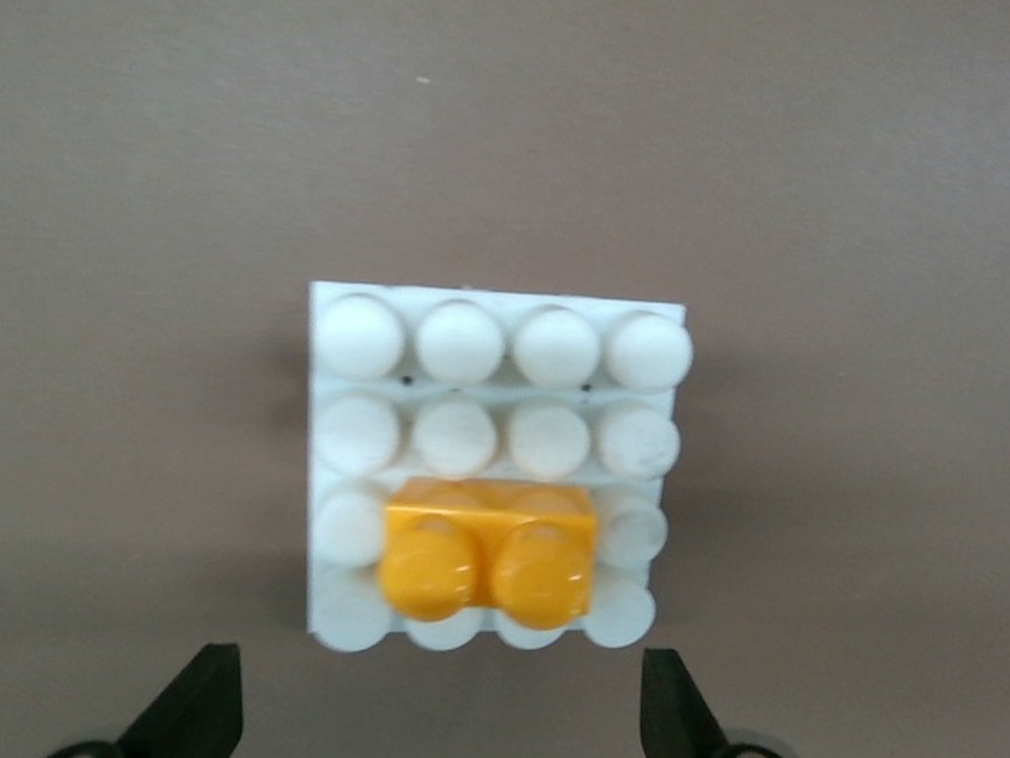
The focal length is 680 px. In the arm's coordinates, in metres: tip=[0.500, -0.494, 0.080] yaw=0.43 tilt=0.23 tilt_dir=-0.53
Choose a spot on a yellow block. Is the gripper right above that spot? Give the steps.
Yellow block: at (475, 541)
Going straight down, the gripper lands at: (436, 600)
Gap right in the image ≈ 0.012 m
Gap up in the image ≈ 0.011 m
Image right, in the arm's axes = (cos(yaw), sin(yaw)) = (cos(0.43), sin(0.43)) = (0.909, 0.417)
Image up, in the arm's axes = (-sin(yaw), cos(yaw)) = (-0.417, 0.909)
Move = gap right × image right + gap up × image up = 0.012 × (0.909, 0.417) + 0.011 × (-0.417, 0.909) = (0.006, 0.015) m
Target = tip + move = (0.500, -0.494) + (0.006, 0.015) = (0.506, -0.479) m
Distance to move = √(0.006² + 0.015²) = 0.016 m
Lined up (within 0.02 m)? 0.016 < 0.02, so yes
